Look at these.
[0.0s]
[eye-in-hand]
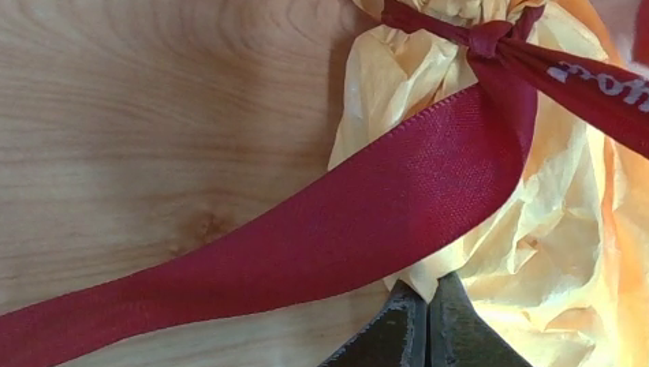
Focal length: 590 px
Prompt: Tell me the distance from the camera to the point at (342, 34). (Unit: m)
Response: Approx. 0.15 meters.

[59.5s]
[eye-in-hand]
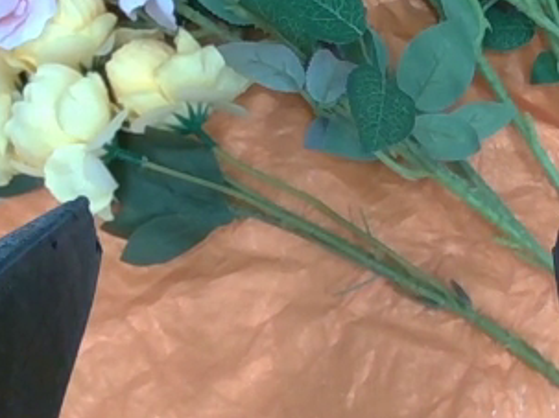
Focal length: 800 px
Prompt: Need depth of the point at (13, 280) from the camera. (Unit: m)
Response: Approx. 0.11 meters.

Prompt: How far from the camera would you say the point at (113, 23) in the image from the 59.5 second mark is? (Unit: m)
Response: Approx. 0.32 meters.

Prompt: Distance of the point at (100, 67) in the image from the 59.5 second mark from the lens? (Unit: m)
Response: Approx. 0.32 meters.

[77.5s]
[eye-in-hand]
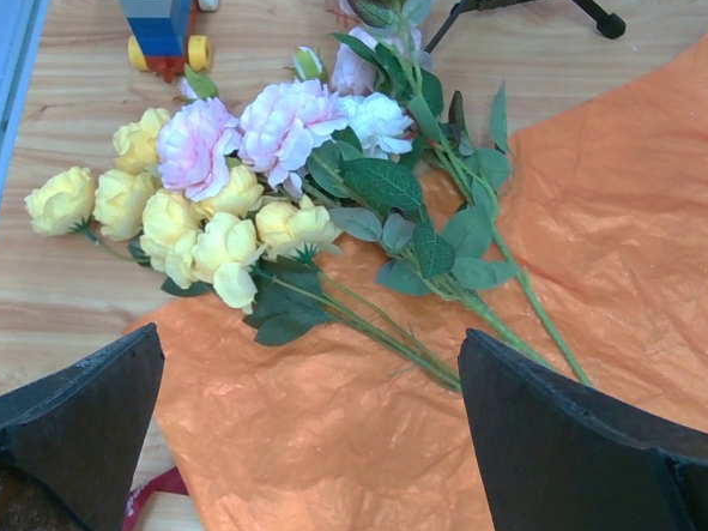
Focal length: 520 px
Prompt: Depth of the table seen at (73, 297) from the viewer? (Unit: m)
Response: Approx. 0.36 meters.

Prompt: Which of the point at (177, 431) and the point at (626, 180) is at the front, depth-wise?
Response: The point at (177, 431).

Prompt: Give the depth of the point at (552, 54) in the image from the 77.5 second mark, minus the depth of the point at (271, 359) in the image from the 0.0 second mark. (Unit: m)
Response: 0.30 meters.

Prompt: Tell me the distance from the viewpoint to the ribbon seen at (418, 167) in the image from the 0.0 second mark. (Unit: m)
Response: Approx. 0.12 meters.

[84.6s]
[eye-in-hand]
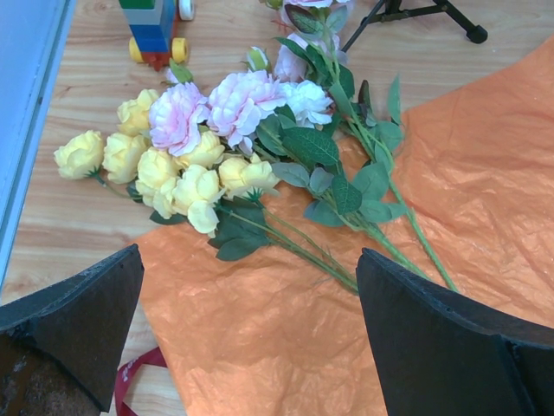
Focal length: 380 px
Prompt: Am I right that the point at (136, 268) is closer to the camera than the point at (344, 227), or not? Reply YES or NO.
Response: YES.

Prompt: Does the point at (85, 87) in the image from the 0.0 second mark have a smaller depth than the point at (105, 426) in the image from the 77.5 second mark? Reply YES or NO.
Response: NO.

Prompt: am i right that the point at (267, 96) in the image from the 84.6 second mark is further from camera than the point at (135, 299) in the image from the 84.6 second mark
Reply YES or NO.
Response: YES.

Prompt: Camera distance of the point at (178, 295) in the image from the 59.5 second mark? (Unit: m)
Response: Approx. 0.36 meters.

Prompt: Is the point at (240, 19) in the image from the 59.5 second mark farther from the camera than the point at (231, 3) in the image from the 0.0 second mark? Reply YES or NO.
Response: YES.

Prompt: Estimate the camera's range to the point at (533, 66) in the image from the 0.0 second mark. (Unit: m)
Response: Approx. 0.10 meters.

